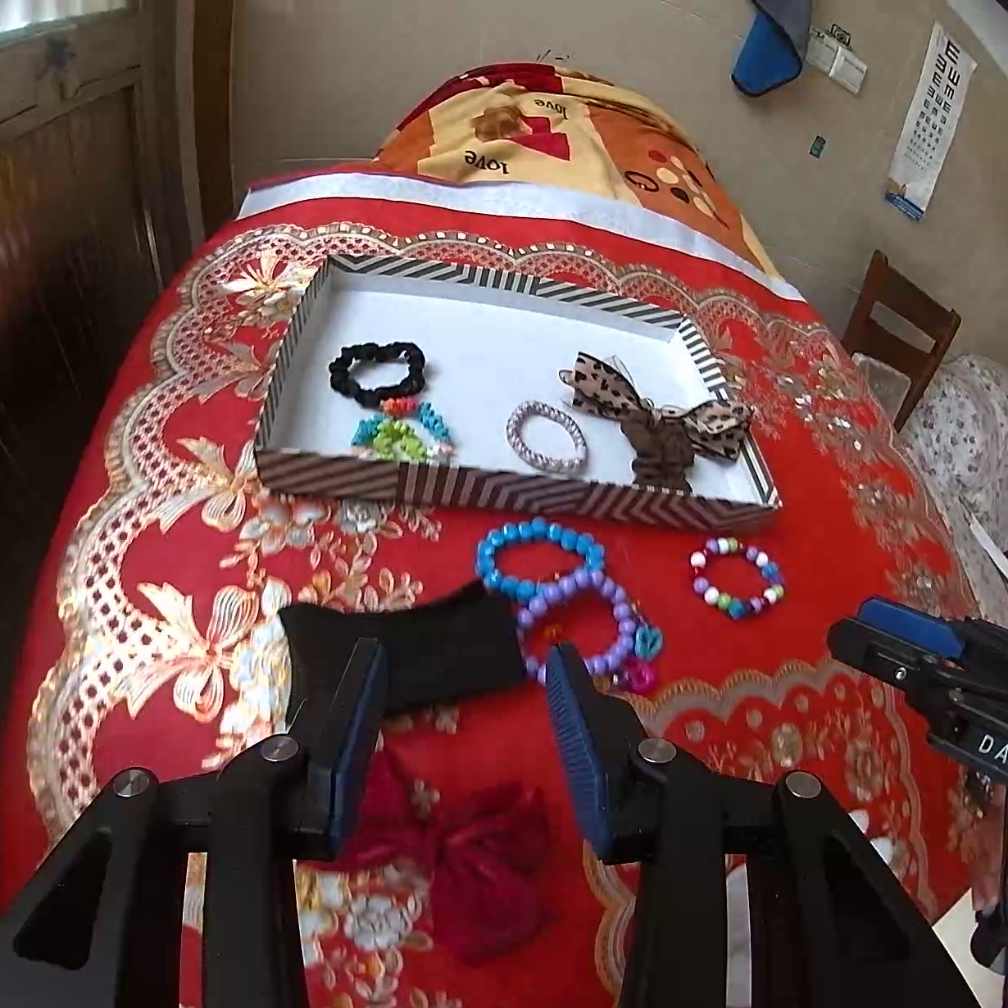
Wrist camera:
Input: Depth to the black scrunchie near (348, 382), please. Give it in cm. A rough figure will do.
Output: 31 cm
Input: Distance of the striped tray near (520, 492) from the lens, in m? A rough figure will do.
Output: 0.27 m
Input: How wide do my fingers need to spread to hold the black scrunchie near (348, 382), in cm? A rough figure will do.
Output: 6 cm
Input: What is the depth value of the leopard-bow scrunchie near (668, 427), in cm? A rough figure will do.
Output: 33 cm
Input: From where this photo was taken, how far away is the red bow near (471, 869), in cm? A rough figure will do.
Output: 17 cm
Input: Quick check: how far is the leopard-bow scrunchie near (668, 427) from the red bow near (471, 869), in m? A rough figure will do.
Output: 0.30 m
